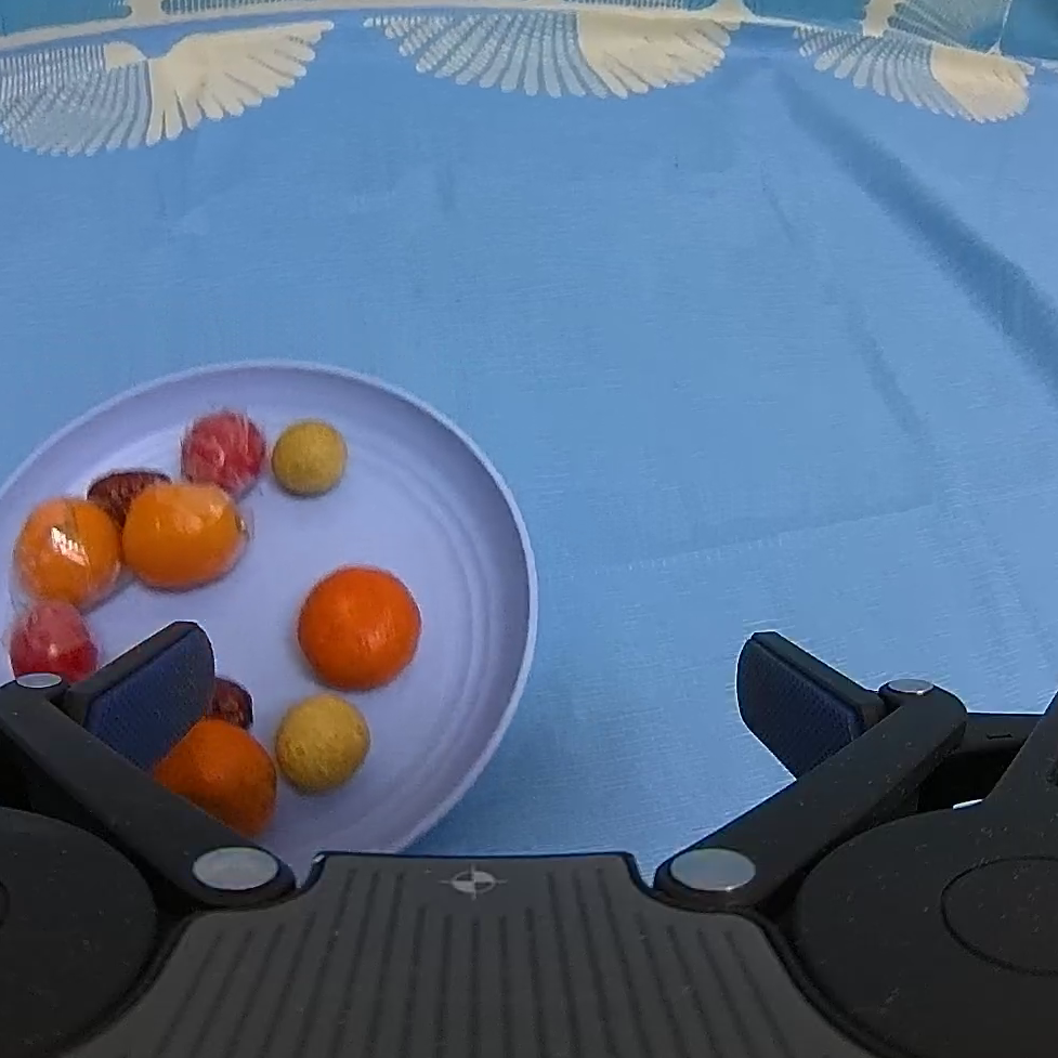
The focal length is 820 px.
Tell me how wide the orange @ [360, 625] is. 3.7 centimeters
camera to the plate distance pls 28.6 centimeters
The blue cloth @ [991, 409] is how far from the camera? 31.7 centimeters
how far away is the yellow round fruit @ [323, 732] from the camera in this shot 21.2 centimeters
